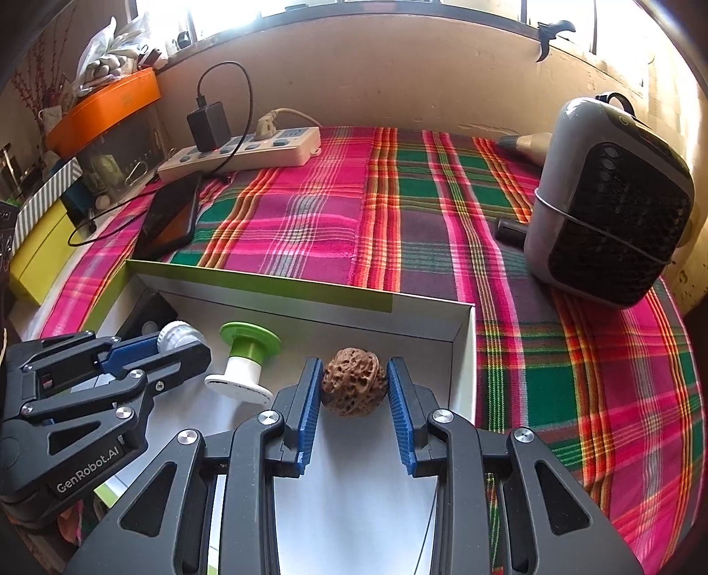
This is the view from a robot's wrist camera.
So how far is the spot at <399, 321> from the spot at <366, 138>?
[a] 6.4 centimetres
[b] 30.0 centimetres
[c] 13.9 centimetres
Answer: b
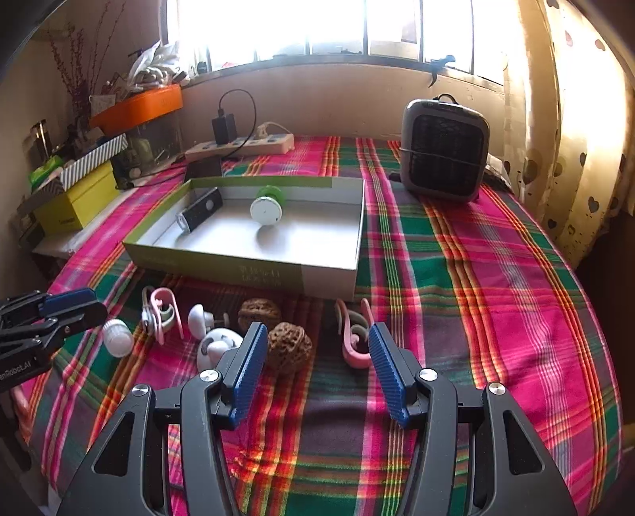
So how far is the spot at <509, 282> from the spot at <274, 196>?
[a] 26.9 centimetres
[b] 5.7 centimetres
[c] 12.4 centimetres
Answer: a
